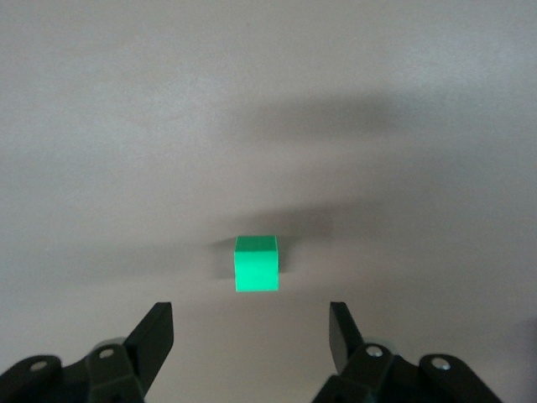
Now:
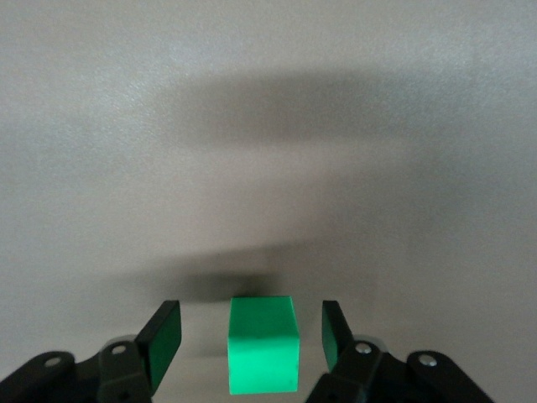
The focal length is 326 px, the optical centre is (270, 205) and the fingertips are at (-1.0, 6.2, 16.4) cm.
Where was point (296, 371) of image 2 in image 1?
[277, 276]
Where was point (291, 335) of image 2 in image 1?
[273, 250]
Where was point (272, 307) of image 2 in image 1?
[263, 239]
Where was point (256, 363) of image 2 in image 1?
[251, 270]
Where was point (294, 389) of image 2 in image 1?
[276, 288]
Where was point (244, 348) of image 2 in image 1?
[244, 259]
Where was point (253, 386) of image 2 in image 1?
[251, 286]
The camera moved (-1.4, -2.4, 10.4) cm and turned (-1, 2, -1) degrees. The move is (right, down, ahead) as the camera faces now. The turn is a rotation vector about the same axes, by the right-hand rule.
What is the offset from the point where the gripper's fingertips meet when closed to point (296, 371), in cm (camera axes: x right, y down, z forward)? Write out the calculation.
In image 1: (277, 276)
Lens distortion: small
With the camera's turn undone = (277, 276) rotated by (1, -2, 1) degrees = (264, 270)
Parallax in y = 270 - 371 = -101 px
Pixels from centre = 270 - 205 = 65 px
Depth = (focal length * move down - pixels from centre * move ahead) / parallax = (326 * (-2.4) - 65 * 10.4) / (-101) = (-782.4 - 676) / (-101) = -1458.4 / (-101) = 14.4 cm
Right of the camera = (x - centre x) * depth / focal length = (296 - 270) * 14.4 / 326 = 1.1 cm
Down from the camera = (y - centre y) * depth / focal length = (371 - 205) * 14.4 / 326 = 7.3 cm
From the fingertips = (right, down, depth) - fingertips = (1.1, 7.3, 14.4) - (-1.0, 6.2, 16.4) = (2.1, 1.1, -2.0) cm
Would the fingertips close on that exact spot? maybe
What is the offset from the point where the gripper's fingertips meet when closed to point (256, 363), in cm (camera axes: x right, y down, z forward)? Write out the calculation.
In image 1: (251, 270)
Lens distortion: small
With the camera's turn undone = (251, 270) rotated by (1, -2, 1) degrees = (239, 264)
Parallax in y = 264 - 363 = -99 px
Pixels from centre = 264 - 205 = 59 px
Depth = (focal length * move down - pixels from centre * move ahead) / parallax = (326 * (-2.4) - 59 * 10.4) / (-99) = (-782.4 - 613.6) / (-99) = -1396 / (-99) = 14.1 cm
Right of the camera = (x - centre x) * depth / focal length = (256 - 270) * 14.1 / 326 = -0.6 cm
Down from the camera = (y - centre y) * depth / focal length = (363 - 205) * 14.1 / 326 = 6.8 cm
From the fingertips = (right, down, depth) - fingertips = (-0.6, 6.8, 14.1) - (-1.0, 6.2, 16.4) = (0.4, 0.6, -2.3) cm
Would the fingertips close on that exact spot? yes
